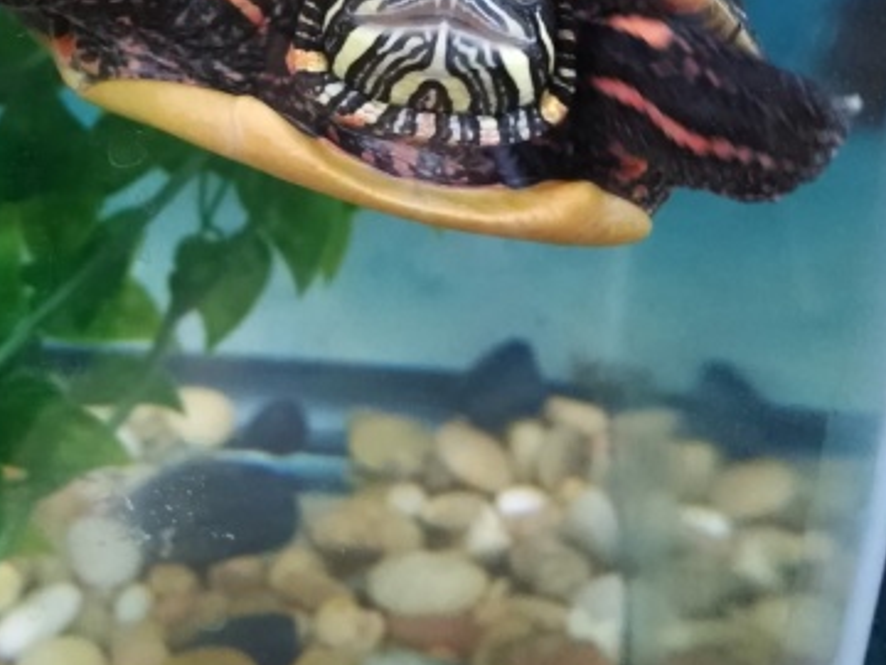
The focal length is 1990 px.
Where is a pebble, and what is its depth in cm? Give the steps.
Position in the image: (212, 511)
Edge pixels: (129, 515), (296, 506)
Apparent span = √((296 − 129)² + (515 − 506)²) = 167 px
True span ≈ 4.0 cm
Distance from the camera = focal length × true span ÷ apparent span = 1990 × 4.0 ÷ 167 = 47.7 cm
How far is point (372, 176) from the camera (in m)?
0.399
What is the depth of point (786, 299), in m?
0.439
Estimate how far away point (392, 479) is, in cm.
49.7
